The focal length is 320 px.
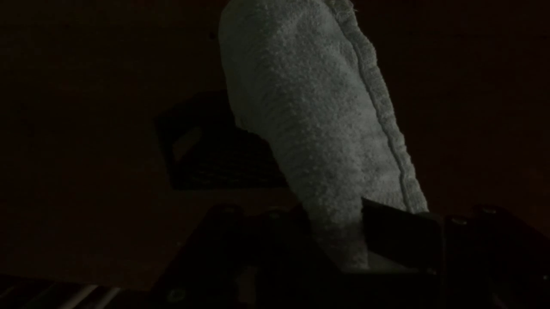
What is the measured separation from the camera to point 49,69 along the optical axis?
440 millimetres

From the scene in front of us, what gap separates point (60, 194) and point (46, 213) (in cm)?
5.5

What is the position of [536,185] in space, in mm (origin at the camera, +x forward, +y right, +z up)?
(413, 340, -39)

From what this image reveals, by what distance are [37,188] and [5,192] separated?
0.211 ft

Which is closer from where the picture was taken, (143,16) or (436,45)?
(436,45)

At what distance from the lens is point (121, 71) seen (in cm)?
42.6

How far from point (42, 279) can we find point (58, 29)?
19.00 inches

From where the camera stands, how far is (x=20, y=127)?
1.586 ft

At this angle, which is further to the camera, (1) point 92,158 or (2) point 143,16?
(1) point 92,158

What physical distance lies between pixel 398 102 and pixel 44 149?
1.731 ft

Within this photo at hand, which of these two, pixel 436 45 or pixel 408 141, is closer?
pixel 436 45

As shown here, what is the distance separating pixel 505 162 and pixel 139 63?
49.5 centimetres

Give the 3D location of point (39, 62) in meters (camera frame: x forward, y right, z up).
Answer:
(0.437, -0.328, 0.131)

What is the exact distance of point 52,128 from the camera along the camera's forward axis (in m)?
0.476

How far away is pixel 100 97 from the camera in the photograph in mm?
445

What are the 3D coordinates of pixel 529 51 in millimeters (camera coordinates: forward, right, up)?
(354, 283, 117)

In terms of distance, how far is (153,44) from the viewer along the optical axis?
0.407 meters

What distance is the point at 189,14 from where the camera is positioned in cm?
38.7

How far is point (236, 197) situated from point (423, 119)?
0.928ft

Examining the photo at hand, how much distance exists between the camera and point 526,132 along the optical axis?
38.8 centimetres

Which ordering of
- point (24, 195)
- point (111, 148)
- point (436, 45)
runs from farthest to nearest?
point (24, 195)
point (111, 148)
point (436, 45)

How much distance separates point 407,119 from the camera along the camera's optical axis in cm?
40.1

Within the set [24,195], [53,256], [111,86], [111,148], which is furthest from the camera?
[53,256]
